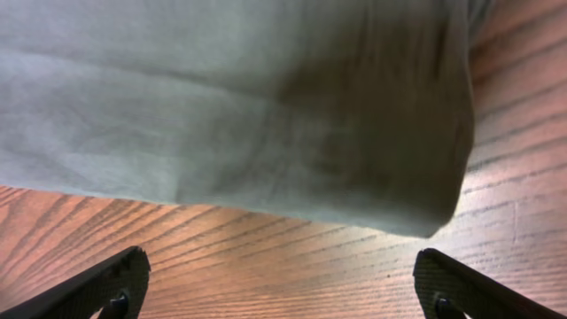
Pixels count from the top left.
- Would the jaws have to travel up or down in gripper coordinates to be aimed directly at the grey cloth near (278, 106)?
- up
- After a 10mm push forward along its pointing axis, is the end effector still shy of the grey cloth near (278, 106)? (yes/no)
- yes
